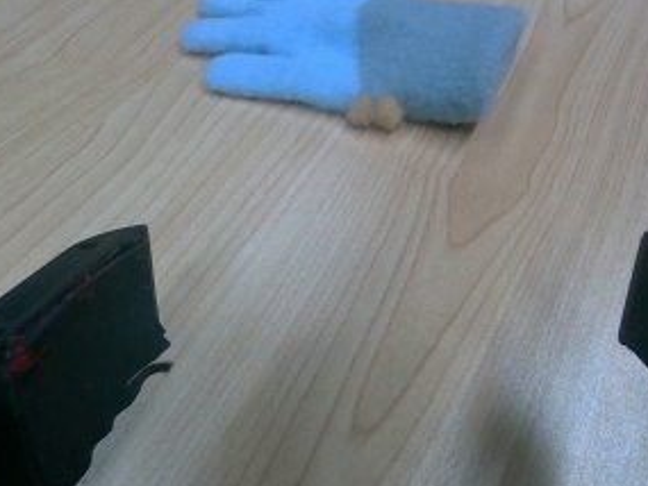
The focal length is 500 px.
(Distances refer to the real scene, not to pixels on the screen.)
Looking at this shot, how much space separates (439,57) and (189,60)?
99mm

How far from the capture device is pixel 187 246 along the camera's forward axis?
0.482ft

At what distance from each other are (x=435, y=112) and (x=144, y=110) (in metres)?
0.104

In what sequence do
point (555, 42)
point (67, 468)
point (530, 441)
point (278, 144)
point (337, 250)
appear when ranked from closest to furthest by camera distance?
point (67, 468) < point (530, 441) < point (337, 250) < point (278, 144) < point (555, 42)

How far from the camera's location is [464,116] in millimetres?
159

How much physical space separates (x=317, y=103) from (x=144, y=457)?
12.1 centimetres

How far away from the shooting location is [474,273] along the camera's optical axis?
5.37 inches

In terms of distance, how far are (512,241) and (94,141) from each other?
0.468ft

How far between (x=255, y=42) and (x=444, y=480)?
6.32 inches

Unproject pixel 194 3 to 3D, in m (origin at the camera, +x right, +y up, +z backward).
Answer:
(-0.058, 0.108, -0.220)

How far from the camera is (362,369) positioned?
0.404 ft

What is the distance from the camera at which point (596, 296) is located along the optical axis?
0.130 m

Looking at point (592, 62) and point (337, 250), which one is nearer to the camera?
point (337, 250)

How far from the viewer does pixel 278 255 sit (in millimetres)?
143

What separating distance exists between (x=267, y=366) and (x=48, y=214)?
0.288 ft

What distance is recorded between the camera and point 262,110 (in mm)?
178

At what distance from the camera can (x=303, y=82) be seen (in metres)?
0.174

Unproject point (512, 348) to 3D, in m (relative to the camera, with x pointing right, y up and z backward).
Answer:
(0.048, -0.027, -0.124)

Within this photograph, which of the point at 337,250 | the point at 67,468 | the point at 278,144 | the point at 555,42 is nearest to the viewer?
the point at 67,468

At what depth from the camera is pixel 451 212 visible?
148 mm

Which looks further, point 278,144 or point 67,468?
point 278,144

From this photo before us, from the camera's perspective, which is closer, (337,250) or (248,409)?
(248,409)

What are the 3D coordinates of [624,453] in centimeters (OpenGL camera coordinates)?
(6.8, -4.7, -10.9)
